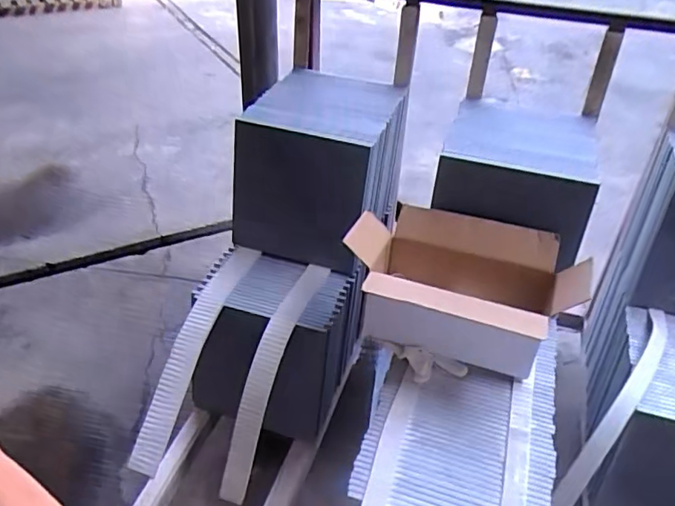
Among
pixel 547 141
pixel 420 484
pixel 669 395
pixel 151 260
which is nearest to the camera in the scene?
pixel 420 484

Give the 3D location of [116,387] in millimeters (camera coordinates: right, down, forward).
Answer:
(-642, 393, 1656)

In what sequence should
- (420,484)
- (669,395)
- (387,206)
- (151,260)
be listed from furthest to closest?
(151,260) > (387,206) > (669,395) > (420,484)

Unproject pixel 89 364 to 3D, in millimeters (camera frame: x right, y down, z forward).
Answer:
(-758, 341, 1737)

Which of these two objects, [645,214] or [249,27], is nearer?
[645,214]

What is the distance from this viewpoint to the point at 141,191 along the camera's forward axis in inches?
100.92

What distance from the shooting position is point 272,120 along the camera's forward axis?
4.007ft

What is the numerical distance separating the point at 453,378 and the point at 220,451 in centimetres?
63.0

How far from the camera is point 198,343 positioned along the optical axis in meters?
1.18

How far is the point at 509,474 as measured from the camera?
35.87 inches

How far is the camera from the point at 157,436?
1095mm

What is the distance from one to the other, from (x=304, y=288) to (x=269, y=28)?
752 millimetres

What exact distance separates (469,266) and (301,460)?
580mm

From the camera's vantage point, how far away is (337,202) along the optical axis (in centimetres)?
129.4

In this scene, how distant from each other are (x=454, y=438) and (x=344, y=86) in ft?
2.74

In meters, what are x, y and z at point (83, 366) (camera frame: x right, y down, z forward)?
(-0.774, 0.347, 1.732)

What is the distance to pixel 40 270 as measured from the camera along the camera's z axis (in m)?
2.11

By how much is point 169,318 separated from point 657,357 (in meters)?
1.40

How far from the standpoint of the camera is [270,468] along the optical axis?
50.73 inches

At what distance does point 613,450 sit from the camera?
3.486ft

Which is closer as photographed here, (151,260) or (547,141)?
(547,141)

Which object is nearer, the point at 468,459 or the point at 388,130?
the point at 468,459

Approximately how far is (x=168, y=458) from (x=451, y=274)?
0.74 meters
